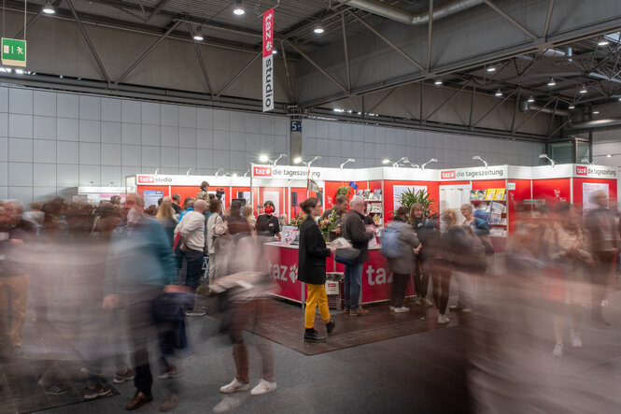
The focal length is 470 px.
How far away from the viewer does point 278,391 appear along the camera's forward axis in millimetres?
3773

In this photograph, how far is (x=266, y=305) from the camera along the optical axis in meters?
6.78

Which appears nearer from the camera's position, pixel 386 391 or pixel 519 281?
pixel 519 281

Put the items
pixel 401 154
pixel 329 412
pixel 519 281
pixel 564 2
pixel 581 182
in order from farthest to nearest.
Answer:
1. pixel 401 154
2. pixel 581 182
3. pixel 564 2
4. pixel 329 412
5. pixel 519 281

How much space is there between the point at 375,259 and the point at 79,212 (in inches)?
159

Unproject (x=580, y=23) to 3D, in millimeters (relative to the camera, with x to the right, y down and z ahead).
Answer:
(5155, -3496, 8992)

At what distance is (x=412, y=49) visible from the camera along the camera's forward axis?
1264 centimetres

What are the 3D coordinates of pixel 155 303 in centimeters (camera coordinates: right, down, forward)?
(-108, 67, 328)

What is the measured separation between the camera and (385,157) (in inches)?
774

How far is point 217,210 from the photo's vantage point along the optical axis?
6.45 metres

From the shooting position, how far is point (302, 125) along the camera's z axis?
57.6 ft

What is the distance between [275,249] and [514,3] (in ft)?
24.6

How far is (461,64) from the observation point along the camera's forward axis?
11.3 m

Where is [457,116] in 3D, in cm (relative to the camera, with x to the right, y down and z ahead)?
(654, -404, 2102)

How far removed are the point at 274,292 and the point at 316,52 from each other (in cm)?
1122

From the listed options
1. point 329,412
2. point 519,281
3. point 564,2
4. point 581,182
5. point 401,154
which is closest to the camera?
point 519,281

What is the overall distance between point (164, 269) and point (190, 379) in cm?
123

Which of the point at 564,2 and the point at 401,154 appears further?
the point at 401,154

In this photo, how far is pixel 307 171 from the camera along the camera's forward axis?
39.5 feet

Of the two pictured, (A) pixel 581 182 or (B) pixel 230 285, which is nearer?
(B) pixel 230 285

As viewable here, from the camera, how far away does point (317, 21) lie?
43.8ft

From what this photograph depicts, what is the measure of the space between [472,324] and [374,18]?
13.0m

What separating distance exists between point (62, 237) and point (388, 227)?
12.6 feet
